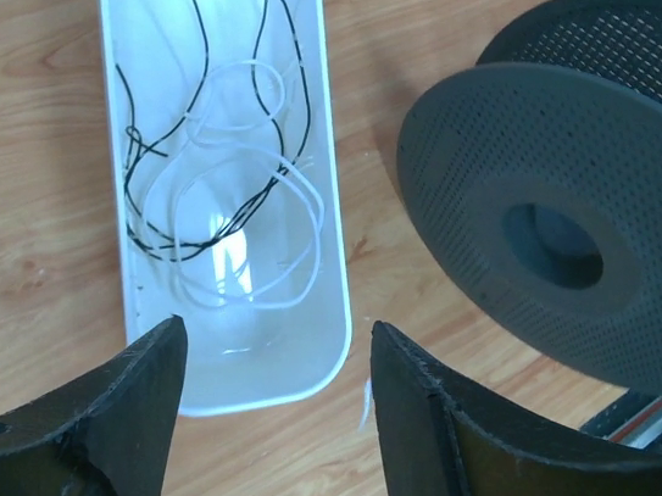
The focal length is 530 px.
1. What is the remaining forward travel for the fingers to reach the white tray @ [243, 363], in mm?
64 millimeters or so.
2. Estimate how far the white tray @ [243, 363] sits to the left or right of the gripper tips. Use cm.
Close to 2.0 centimeters to the left.
